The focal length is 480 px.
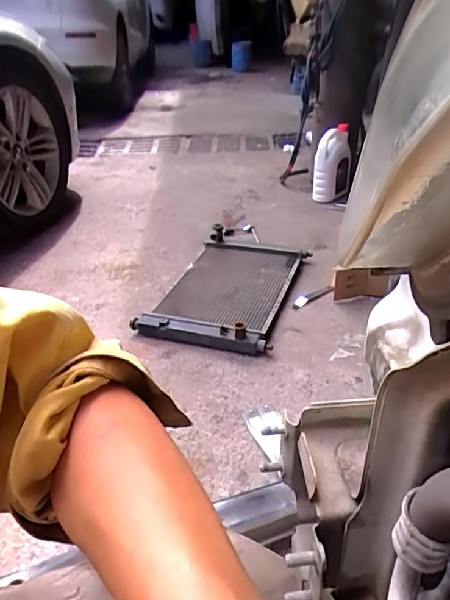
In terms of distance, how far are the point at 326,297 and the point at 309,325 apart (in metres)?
0.201

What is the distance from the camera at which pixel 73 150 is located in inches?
89.43

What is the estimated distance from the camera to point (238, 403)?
1.152 metres

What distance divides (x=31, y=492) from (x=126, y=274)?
5.027 feet

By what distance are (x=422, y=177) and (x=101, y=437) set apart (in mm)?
192

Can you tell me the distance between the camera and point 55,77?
6.332 ft

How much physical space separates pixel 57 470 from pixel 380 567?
215 mm

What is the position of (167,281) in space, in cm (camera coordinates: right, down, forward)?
(-19.9, -6.5, 166.7)

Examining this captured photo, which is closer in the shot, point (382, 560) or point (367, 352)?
point (382, 560)

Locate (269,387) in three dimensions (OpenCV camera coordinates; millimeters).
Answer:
(116, 227, 1240)

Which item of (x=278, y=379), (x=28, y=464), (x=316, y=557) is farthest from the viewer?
(x=278, y=379)

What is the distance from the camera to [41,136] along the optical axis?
1994 millimetres

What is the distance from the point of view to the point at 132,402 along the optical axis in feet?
0.909

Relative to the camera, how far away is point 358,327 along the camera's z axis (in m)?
1.409

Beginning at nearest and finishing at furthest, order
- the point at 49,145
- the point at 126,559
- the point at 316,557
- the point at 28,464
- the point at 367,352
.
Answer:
1. the point at 126,559
2. the point at 28,464
3. the point at 316,557
4. the point at 367,352
5. the point at 49,145

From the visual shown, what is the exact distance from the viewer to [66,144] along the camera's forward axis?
82.65 inches

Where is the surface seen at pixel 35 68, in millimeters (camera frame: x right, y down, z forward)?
(-715, -874, 1807)

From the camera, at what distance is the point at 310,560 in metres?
0.284

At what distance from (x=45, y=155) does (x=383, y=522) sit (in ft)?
6.936

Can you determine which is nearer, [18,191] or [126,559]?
[126,559]

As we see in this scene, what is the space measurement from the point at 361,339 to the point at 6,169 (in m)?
1.419

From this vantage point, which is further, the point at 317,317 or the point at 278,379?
the point at 317,317

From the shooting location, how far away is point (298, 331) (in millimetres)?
1423
